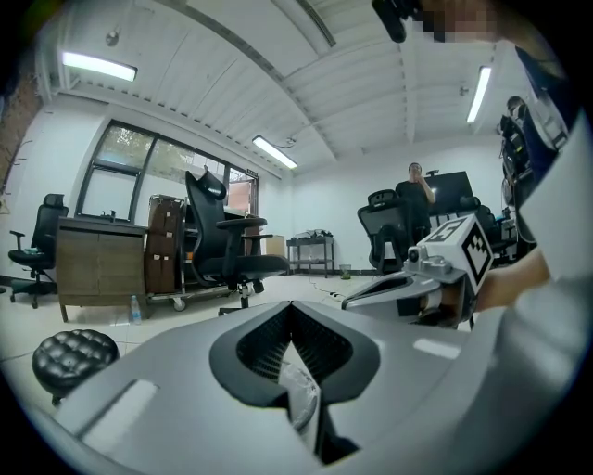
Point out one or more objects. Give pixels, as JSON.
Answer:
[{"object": "thin whitish trash bag film", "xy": [301, 394]}]

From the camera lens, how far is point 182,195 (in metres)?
2.07

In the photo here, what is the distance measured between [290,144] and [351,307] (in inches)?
122.94

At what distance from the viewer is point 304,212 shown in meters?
3.56

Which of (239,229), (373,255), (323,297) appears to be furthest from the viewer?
(323,297)

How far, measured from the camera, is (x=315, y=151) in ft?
9.86

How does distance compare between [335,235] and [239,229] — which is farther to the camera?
[335,235]

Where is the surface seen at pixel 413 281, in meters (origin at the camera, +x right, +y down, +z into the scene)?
(0.139, 0.051, 0.128)

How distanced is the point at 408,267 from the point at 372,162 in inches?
136.82

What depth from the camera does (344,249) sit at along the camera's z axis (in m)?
2.94

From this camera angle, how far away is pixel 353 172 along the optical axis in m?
2.94

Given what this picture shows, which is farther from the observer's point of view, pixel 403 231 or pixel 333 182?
pixel 333 182

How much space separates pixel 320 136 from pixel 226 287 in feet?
9.72

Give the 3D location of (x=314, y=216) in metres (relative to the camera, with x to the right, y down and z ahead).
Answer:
(0.527, -0.499, 3.398)

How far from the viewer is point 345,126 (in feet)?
7.42

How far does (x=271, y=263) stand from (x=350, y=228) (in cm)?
262.0

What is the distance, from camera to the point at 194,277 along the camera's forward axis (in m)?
1.50

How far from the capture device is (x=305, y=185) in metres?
3.65
